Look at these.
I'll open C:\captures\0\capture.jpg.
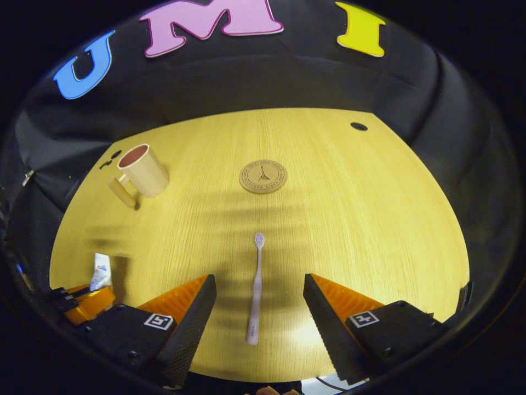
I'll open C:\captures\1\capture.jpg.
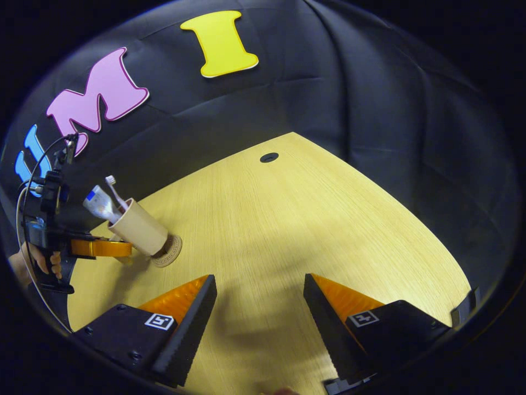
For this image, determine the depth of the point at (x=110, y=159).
roughly 15.9 inches
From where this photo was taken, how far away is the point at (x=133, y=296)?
roughly 9.1 inches
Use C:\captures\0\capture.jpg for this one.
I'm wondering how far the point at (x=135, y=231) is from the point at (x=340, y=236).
roughly 14.6 inches
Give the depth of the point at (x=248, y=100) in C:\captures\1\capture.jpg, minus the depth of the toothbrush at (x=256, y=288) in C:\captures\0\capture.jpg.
9.5 inches
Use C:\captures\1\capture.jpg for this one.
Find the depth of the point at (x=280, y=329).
roughly 5.9 inches
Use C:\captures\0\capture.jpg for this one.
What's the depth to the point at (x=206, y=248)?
roughly 9.9 inches
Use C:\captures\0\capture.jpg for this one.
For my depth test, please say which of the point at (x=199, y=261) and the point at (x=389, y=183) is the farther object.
the point at (x=389, y=183)
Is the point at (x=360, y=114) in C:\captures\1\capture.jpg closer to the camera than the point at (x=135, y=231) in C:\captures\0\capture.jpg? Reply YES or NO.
NO
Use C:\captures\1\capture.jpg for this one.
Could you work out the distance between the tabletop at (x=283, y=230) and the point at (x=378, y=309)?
roughly 8.2 inches
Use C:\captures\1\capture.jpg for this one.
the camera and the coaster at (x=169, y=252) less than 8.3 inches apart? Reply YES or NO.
NO
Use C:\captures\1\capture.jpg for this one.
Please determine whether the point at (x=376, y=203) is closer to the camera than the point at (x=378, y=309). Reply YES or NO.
NO
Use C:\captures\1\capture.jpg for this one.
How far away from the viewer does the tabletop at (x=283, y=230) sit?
roughly 10.7 inches
